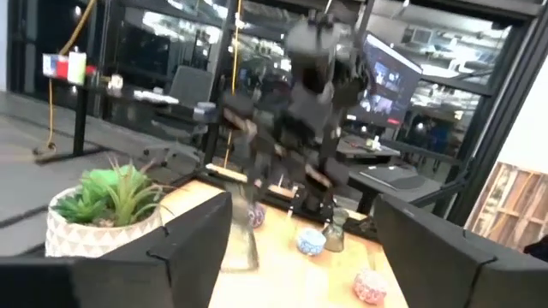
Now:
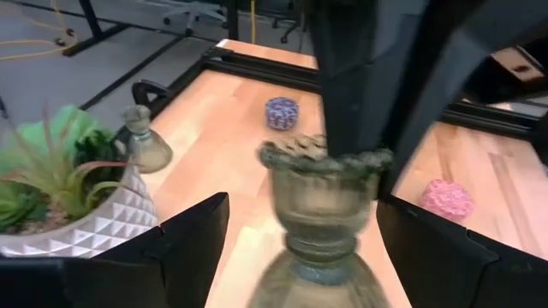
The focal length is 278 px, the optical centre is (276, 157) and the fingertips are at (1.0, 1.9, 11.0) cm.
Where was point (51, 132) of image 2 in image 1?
[121, 174]
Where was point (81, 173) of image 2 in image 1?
[139, 197]
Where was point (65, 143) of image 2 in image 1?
[129, 180]
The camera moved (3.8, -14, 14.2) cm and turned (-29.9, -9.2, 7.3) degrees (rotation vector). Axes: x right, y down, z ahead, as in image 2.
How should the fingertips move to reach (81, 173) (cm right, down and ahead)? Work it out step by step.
Same point in image 1: (139, 197)
Lens distortion: small
With the camera's turn undone = (139, 197) rotated by (29.9, 9.2, -7.3) degrees = (183, 63)
Shift in y = 63 − 173 = -110 px
Pixels from centre = 63 − 157 = -94 px
Depth = (focal length × move down − pixels from centre × move ahead) / shift = (278 × (-14) − (-94) × 14.2) / (-110) = (-3892 − (-1334.8)) / (-110) = -2557.2 / (-110) = 23.2 cm
Right of the camera ≈ -16.4 cm
Down from the camera ≈ 1.4 cm
Offset = (right, down, depth) − fingertips = (-16.4, 1.4, 23.2) − (1.0, 1.9, 11.0) = (-17.4, -0.5, 12.2) cm
Between the fingers? no
